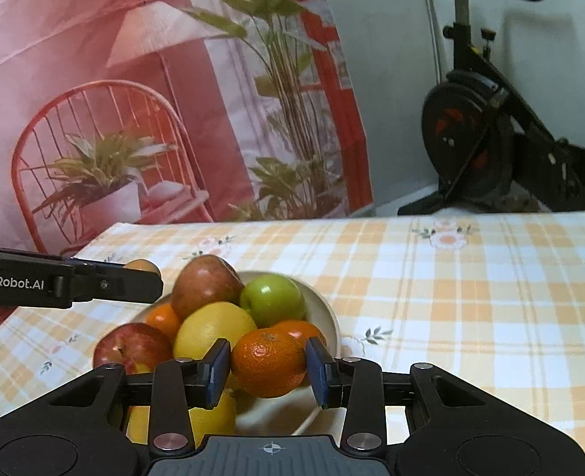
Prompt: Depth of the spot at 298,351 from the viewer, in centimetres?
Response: Somewhere near 13.2 cm.

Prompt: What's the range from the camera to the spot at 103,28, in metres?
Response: Looks like 0.503 m.

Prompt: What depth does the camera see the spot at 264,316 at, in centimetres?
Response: Around 21.6 cm.

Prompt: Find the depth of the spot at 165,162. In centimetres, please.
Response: It's about 68.3 cm away.

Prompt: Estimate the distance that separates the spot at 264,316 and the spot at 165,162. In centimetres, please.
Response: Approximately 58.0 cm.

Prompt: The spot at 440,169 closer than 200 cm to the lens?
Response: Yep.

